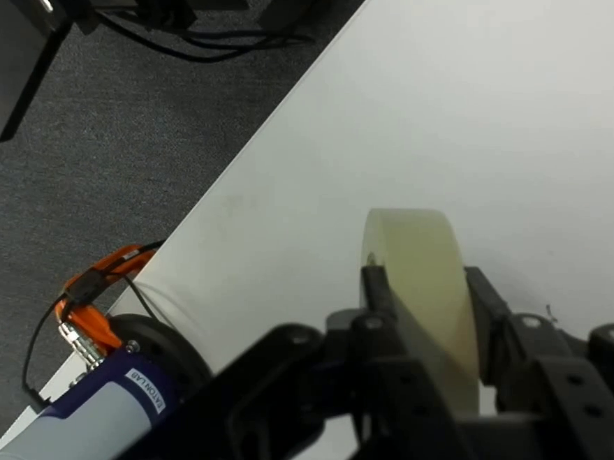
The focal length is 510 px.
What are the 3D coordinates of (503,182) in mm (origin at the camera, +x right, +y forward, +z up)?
(132, 340, 32)

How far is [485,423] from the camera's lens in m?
0.094

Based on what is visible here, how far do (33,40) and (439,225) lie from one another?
0.341m

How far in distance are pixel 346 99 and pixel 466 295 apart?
0.766 feet

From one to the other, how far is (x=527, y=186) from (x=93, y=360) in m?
0.443

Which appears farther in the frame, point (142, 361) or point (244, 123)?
point (244, 123)

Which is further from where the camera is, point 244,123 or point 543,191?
point 244,123

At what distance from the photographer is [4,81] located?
1.332 feet

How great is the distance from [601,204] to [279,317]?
27.2 centimetres

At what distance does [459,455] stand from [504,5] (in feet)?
0.965

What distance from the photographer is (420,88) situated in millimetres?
337

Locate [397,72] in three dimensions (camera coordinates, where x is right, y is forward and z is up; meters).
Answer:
(0.060, 0.338, 0.104)

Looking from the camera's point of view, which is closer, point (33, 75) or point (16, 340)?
point (33, 75)

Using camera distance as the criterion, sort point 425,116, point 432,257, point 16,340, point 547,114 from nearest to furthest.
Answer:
1. point 432,257
2. point 547,114
3. point 425,116
4. point 16,340

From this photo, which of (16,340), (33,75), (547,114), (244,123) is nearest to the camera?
(547,114)

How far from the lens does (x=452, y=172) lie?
13.80 inches

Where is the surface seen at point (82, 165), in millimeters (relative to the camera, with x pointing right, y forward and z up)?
(-648, 1505, 186)

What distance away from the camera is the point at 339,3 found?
103.4 cm

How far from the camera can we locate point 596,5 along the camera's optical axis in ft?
0.925

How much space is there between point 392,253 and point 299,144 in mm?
237

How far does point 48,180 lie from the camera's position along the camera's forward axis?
1583 millimetres

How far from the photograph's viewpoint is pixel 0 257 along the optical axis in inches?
71.93

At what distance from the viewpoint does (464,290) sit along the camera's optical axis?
0.157 meters
